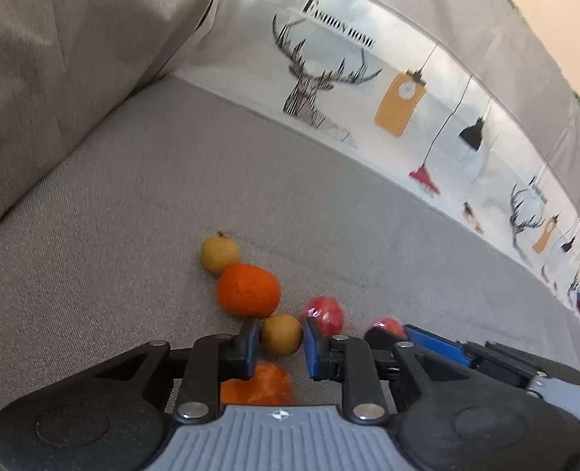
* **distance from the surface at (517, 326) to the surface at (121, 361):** 55 cm.
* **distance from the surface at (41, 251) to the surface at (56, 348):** 5 cm.
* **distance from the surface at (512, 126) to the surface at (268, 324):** 63 cm.
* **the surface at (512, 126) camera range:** 46 cm.
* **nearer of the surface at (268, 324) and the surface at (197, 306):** The surface at (268, 324).
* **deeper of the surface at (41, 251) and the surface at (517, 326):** The surface at (517, 326).
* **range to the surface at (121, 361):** 7 cm.
